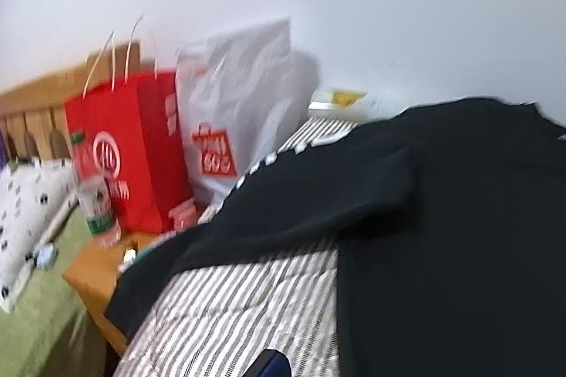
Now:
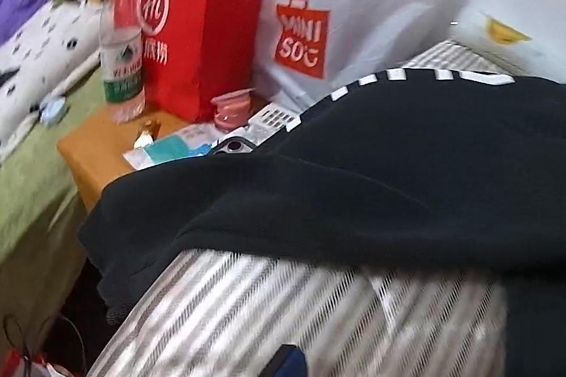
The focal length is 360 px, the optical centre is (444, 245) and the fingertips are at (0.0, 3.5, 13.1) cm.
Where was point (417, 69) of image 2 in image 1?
[284, 151]
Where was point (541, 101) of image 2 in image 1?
[371, 138]
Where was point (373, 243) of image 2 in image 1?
[279, 239]
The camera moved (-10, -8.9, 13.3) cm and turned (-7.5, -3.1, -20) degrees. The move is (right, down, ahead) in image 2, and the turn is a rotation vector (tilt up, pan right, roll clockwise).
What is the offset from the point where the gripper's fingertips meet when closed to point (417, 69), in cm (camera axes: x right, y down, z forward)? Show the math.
In image 1: (284, 151)
Lens distortion: too large to triangulate
Estimated depth ~ 28.0 cm
Right of the camera ~ -2.3 cm
Down from the camera ~ -15.0 cm
Offset = (right, down, depth) - fingertips = (-2.3, -15.0, 28.0) - (0.0, 3.5, 13.1) = (-2.3, -18.5, 14.9) cm
Between the fingers? no
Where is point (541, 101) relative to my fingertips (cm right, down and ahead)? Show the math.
In image 1: (371, 138)
Lens distortion: too large to triangulate
Estimated depth ~ 30.2 cm
Right of the camera ~ 8.8 cm
Down from the camera ~ -13.2 cm
Offset = (right, down, depth) - fingertips = (8.8, -13.2, 30.2) - (0.0, 3.5, 13.1) = (8.8, -16.7, 17.1) cm
Between the fingers? no
